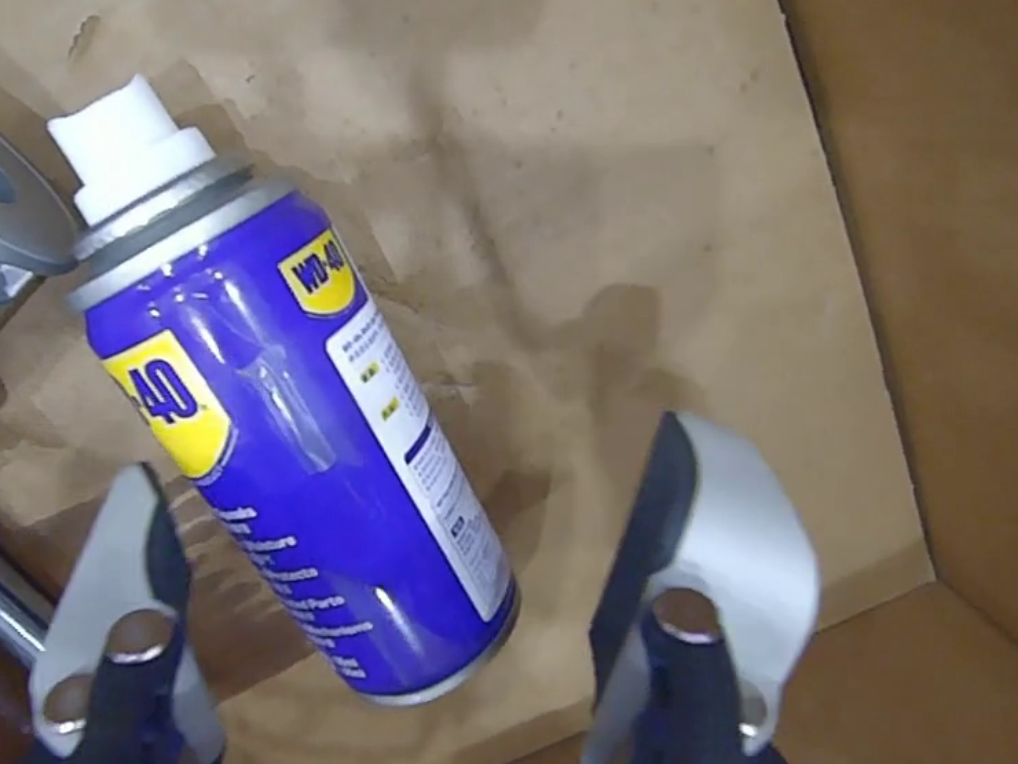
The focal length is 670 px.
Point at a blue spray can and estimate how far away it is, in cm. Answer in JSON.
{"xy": [226, 306], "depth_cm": 9.9}
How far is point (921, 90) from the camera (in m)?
0.10
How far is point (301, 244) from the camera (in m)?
0.10
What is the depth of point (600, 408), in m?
0.15
